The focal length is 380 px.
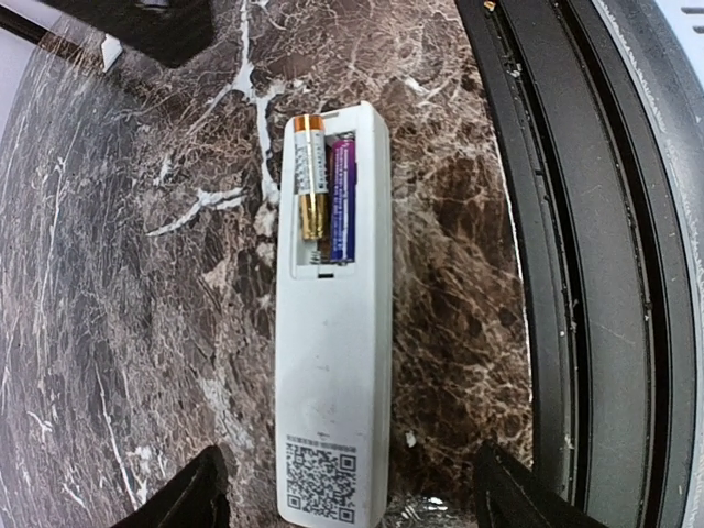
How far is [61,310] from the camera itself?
0.23m

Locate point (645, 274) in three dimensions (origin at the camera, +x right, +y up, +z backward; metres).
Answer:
(0.097, -0.003, -0.094)

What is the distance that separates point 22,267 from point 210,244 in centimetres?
29.2

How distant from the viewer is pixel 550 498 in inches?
2.31

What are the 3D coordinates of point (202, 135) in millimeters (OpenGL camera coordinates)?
(-74, 69, -183)

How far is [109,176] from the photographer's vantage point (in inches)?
8.76

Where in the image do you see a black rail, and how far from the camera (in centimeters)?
(594,274), 10.2 centimeters

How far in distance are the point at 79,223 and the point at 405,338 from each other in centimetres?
25.0

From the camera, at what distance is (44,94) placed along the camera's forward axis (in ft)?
1.16

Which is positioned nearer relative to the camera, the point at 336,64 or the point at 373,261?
the point at 373,261

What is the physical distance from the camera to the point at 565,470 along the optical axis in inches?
3.79

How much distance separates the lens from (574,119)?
10.8 centimetres

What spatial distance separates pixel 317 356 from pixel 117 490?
197 mm

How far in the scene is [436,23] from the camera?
136mm

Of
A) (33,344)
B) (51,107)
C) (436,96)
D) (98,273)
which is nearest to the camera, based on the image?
(436,96)

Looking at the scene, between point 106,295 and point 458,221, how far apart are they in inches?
8.17

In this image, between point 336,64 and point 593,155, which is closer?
point 593,155

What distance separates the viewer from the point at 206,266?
0.17 meters
